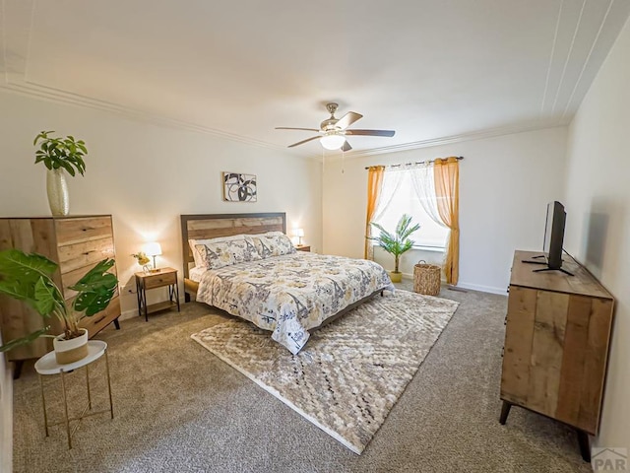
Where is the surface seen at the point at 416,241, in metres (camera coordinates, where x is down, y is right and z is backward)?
(0.10, 1.93, -5.00)

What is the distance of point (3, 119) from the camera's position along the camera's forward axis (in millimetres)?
2473

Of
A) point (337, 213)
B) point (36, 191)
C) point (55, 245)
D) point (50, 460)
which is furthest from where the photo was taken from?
point (337, 213)

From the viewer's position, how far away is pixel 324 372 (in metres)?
2.20

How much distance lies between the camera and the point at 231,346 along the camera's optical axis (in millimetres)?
2631

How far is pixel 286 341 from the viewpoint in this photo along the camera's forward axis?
2.43 metres

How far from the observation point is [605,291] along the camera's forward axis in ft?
4.89

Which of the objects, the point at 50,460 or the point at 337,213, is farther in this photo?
the point at 337,213

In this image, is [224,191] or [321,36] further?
[224,191]

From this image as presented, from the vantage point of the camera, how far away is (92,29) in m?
1.72

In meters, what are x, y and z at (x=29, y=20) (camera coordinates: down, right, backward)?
(-1.35, -1.79, -1.65)

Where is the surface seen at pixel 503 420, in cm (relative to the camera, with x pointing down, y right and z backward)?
(118, 121, -168)

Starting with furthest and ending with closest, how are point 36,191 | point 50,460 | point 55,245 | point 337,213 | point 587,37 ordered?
point 337,213, point 36,191, point 55,245, point 587,37, point 50,460

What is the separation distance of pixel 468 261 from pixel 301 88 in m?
3.77

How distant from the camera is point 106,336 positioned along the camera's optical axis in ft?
9.34

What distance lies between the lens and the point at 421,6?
60.1 inches

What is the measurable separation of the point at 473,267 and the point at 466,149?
1.95m

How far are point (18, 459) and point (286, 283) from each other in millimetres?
2089

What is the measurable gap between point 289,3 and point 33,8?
1.51 m

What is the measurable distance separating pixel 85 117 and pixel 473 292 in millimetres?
5739

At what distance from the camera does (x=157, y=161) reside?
3.53m

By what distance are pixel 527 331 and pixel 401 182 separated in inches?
151
